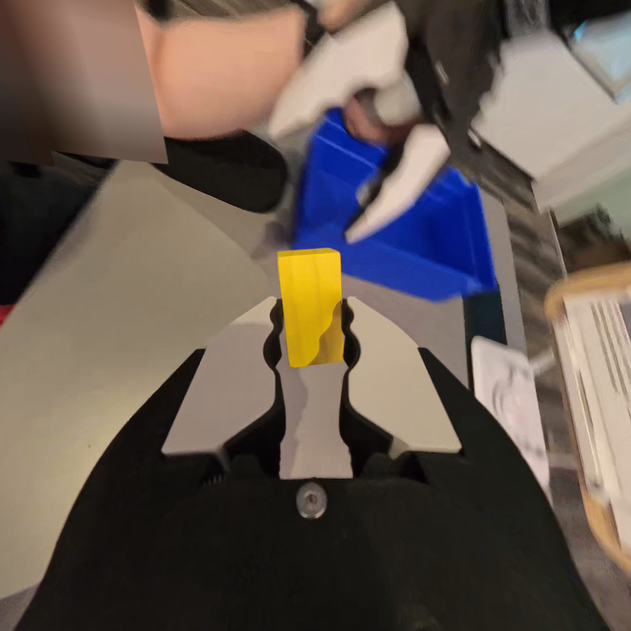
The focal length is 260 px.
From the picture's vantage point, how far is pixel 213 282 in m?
0.319

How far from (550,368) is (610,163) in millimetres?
1933

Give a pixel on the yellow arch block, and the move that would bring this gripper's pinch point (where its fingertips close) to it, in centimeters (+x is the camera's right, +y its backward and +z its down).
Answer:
[309, 304], offset (-0.2, 1.2, 0.1)

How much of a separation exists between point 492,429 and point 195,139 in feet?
1.424

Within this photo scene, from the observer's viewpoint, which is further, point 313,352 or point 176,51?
point 176,51

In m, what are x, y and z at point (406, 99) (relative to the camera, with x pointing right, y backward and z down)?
(0.062, -0.181, -0.148)

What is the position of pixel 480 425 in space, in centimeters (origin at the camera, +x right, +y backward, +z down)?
(4.3, -6.8, 2.8)

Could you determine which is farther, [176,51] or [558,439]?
[558,439]

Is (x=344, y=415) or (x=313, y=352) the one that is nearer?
(x=344, y=415)

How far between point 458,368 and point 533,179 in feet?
11.781

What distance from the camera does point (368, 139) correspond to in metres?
0.216

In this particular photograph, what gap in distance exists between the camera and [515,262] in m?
2.149

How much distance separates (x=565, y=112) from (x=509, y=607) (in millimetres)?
3605

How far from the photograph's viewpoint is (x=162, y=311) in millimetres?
287

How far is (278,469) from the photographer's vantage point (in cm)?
28.4

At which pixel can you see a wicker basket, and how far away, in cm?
(580,409), 30.3 cm

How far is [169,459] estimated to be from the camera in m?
0.061

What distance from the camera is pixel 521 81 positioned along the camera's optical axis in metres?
2.162

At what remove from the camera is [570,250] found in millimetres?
2719
